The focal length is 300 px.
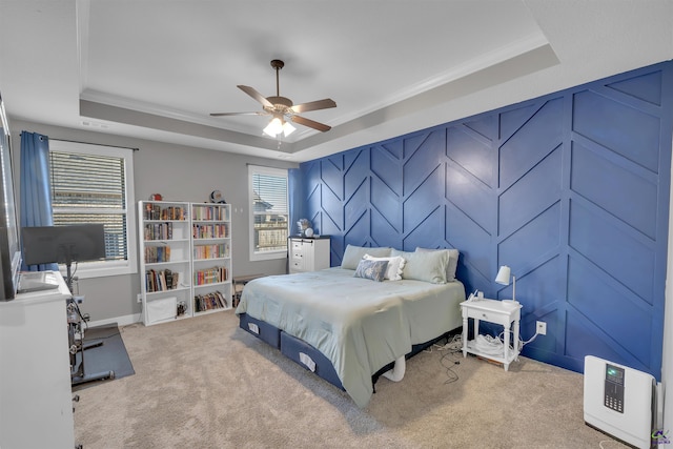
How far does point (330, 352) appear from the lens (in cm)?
218

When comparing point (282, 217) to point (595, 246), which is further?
point (282, 217)

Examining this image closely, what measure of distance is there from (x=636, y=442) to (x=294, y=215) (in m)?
4.93

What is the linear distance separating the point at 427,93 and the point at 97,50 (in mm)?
2987

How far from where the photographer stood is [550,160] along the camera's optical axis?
2.75m

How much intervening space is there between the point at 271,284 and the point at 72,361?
1884 millimetres

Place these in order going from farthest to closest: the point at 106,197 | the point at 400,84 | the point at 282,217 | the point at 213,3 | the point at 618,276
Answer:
the point at 282,217
the point at 106,197
the point at 400,84
the point at 618,276
the point at 213,3

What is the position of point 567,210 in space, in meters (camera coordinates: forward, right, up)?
(2.65, 2.07, 0.12)

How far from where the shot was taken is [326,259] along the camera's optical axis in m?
5.09

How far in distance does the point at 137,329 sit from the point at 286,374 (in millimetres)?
2341

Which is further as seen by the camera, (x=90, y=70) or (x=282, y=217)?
(x=282, y=217)

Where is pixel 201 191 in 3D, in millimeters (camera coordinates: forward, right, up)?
(4555, -2086, 503)

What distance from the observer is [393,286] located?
10.1 ft

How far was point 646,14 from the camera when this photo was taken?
1.64m

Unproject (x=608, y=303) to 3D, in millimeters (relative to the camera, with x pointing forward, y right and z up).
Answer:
(2453, 2260, -656)

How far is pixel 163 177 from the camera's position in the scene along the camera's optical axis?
422 centimetres

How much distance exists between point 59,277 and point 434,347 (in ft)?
10.5

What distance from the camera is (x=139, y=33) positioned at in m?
2.21

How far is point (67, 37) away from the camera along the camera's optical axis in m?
1.83

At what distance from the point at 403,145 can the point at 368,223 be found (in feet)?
4.09

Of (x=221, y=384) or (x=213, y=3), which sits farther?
(x=221, y=384)

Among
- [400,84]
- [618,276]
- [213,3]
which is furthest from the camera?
[400,84]

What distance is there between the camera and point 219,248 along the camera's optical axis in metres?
4.59
